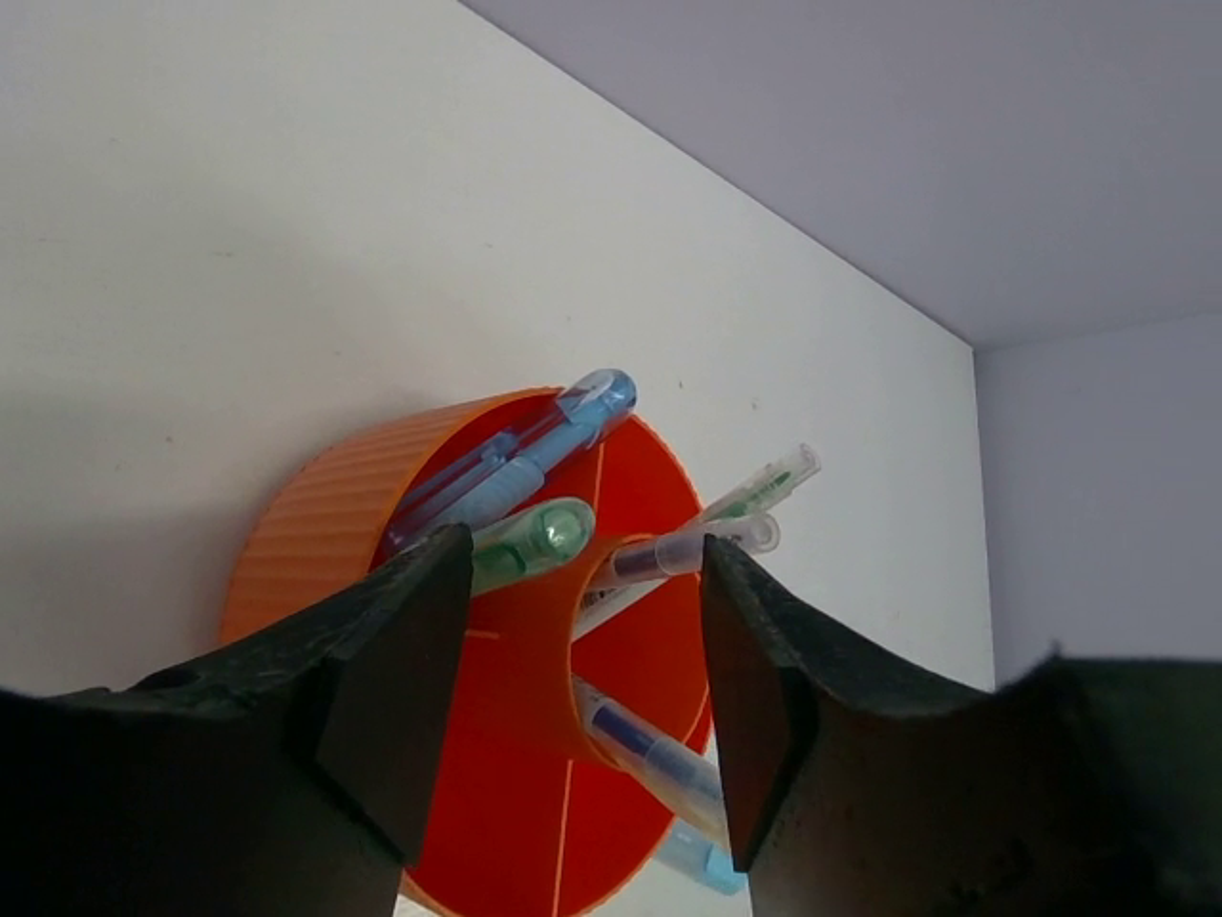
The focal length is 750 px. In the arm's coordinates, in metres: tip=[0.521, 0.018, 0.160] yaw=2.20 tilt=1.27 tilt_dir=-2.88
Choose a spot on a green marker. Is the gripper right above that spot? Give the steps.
Green marker: pixel (531, 543)
Spot straight below the gripper: (547, 552)
Error right in the picture: about -0.004 m
Error up in the picture: about 0.002 m
Picture right, in the arm's axes = (cos(yaw), sin(yaw)) = (cos(2.20), sin(2.20)) = (-0.589, 0.808)
Picture up, in the arm's axes = (-sin(yaw), cos(yaw)) = (-0.808, -0.589)
Move = error right * picture right + error up * picture up = -0.004 * (-0.589, 0.808) + 0.002 * (-0.808, -0.589) = (0.001, -0.004) m
Goal = tip + move = (0.521, 0.018) + (0.001, -0.004) = (0.522, 0.014) m
Distance to move = sqrt(0.001^2 + (-0.004)^2) = 0.004 m
Lined up (within 0.02 m)? 0.004 < 0.02, so yes
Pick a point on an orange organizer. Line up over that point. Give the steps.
Orange organizer: pixel (541, 830)
Spot straight below the gripper: (547, 552)
Error right in the picture: about 0.051 m
Error up in the picture: about -0.072 m
Picture right, in the arm's axes = (cos(yaw), sin(yaw)) = (cos(2.20), sin(2.20)) = (-0.589, 0.808)
Picture up, in the arm's axes = (-sin(yaw), cos(yaw)) = (-0.808, -0.589)
Move = error right * picture right + error up * picture up = 0.051 * (-0.589, 0.808) + (-0.072) * (-0.808, -0.589) = (0.028, 0.084) m
Goal = tip + move = (0.521, 0.018) + (0.028, 0.084) = (0.549, 0.102) m
Distance to move = sqrt(0.028^2 + 0.084^2) = 0.089 m
Lined up before the move (within 0.02 m)? 0.089 >= 0.02, so no
